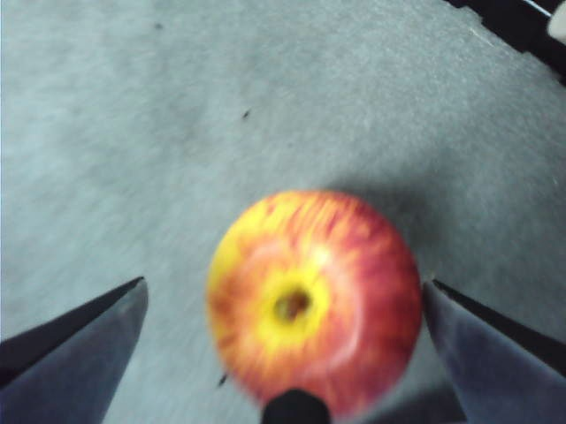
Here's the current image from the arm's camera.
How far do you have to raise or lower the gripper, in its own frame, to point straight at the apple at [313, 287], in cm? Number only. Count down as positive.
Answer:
-1.0
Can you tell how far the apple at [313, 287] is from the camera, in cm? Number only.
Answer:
11.5
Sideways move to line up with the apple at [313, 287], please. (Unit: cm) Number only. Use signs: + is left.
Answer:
-0.7
